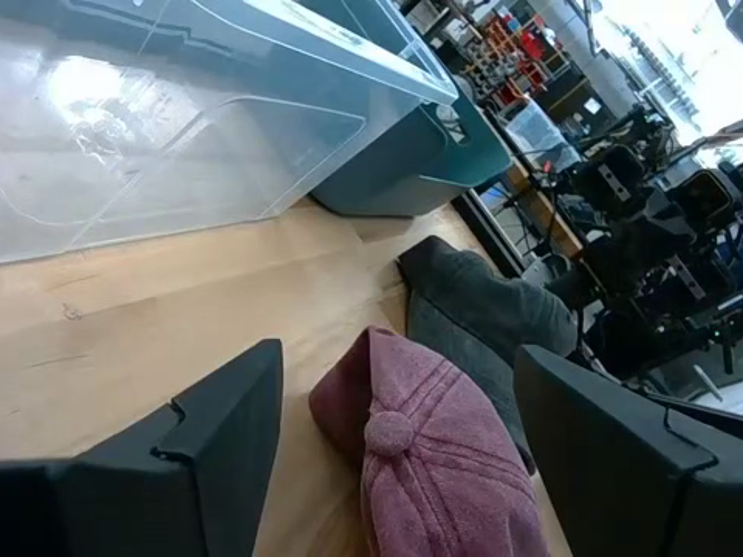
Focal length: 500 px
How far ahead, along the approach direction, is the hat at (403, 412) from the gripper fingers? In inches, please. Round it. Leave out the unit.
3
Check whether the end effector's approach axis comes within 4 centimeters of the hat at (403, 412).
no
